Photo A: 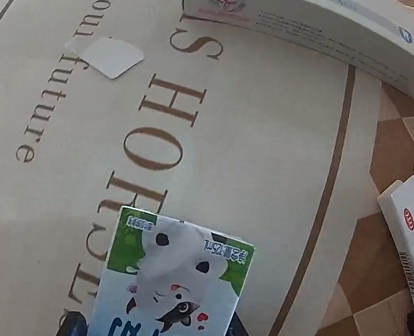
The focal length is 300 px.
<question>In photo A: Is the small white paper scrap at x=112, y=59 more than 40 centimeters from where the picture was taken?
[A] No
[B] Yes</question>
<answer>[A] No</answer>
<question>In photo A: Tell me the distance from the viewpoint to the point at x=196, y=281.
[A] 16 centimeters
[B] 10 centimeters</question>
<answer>[B] 10 centimeters</answer>
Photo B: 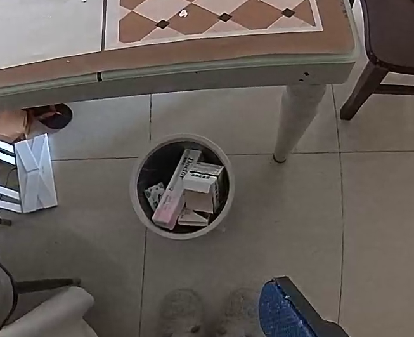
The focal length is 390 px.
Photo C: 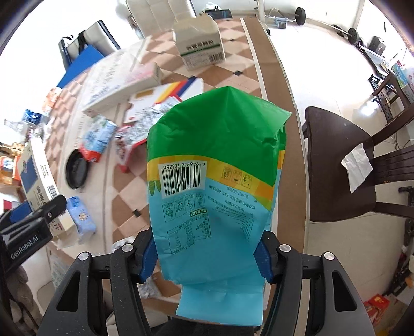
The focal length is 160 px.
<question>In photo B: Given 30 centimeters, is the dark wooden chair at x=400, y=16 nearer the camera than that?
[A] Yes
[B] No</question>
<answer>[B] No</answer>
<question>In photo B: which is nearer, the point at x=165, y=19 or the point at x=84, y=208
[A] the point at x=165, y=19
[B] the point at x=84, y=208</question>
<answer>[A] the point at x=165, y=19</answer>
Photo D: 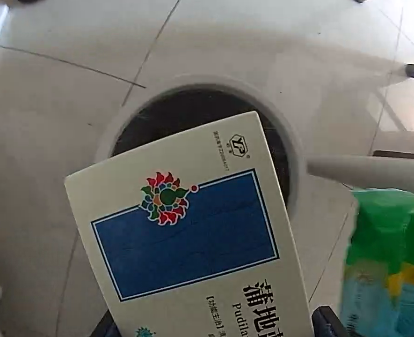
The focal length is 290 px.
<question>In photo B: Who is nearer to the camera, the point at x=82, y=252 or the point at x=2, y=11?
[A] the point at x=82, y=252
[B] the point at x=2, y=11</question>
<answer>[B] the point at x=2, y=11</answer>
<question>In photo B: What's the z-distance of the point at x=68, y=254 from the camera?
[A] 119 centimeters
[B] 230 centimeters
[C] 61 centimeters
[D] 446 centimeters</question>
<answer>[A] 119 centimeters</answer>
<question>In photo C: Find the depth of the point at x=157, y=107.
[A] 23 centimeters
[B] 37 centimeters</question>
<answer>[A] 23 centimeters</answer>
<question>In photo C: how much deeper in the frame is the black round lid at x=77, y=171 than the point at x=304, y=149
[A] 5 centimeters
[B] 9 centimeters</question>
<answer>[B] 9 centimeters</answer>
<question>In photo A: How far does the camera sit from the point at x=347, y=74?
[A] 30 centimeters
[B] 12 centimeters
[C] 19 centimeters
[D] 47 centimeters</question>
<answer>[C] 19 centimeters</answer>
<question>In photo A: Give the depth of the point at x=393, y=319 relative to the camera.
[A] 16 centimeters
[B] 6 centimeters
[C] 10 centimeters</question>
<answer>[A] 16 centimeters</answer>
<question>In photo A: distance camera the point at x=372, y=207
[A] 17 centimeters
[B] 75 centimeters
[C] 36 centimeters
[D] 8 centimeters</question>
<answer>[A] 17 centimeters</answer>
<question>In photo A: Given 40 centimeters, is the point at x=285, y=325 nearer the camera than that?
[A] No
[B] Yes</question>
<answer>[B] Yes</answer>
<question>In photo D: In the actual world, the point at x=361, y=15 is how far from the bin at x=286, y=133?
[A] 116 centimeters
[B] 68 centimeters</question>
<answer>[B] 68 centimeters</answer>
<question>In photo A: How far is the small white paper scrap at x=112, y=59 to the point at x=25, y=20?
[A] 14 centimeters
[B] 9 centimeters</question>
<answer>[B] 9 centimeters</answer>
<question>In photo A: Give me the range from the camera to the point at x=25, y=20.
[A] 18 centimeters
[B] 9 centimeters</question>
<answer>[A] 18 centimeters</answer>
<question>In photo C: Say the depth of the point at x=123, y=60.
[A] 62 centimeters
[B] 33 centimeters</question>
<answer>[B] 33 centimeters</answer>
